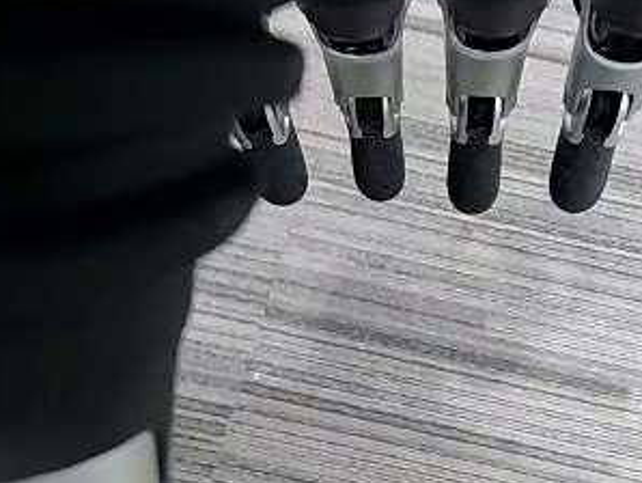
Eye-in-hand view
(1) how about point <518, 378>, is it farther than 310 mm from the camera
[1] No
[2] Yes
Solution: 2
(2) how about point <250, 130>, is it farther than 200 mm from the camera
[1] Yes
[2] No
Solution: 2
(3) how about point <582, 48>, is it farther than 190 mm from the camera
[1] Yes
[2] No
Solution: 2
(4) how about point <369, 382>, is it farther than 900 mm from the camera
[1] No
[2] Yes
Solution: 1
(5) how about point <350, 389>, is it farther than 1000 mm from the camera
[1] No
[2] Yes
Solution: 1
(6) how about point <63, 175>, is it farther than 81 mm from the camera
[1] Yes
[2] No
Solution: 2
